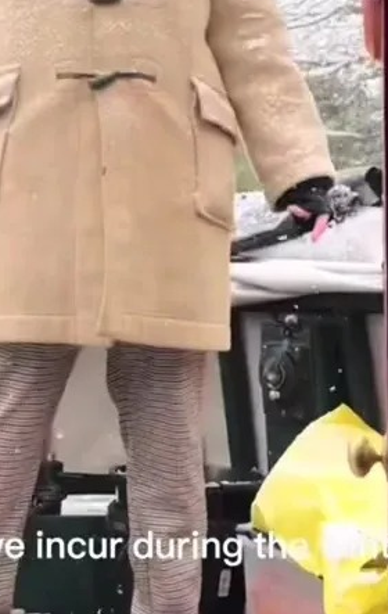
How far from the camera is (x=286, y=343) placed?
133 cm

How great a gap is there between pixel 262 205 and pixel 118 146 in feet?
0.79

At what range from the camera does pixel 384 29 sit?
607 millimetres

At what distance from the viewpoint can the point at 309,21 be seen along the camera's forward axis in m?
1.53

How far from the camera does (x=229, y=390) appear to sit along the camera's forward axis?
1.41 meters

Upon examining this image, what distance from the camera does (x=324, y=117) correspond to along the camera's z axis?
1515 millimetres

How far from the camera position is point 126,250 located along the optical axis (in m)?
1.16

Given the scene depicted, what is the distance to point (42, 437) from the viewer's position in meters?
1.17

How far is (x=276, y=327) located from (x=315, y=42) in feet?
1.46

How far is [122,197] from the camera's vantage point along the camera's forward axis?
117cm

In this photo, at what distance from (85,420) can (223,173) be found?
13.7 inches

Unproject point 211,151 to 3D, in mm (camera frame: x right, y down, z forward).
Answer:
(20, -175, 1221)

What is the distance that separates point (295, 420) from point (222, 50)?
45 centimetres

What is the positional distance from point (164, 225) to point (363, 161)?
0.43 m

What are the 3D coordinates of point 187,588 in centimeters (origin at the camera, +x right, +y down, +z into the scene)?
(-1, 30, 120)

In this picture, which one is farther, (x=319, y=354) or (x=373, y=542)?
(x=319, y=354)

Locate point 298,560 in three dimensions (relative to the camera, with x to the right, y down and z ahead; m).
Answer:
(0.11, 0.26, 1.15)

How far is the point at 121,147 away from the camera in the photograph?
1179 mm

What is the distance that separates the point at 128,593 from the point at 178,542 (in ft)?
0.47

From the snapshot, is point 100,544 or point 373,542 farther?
point 100,544
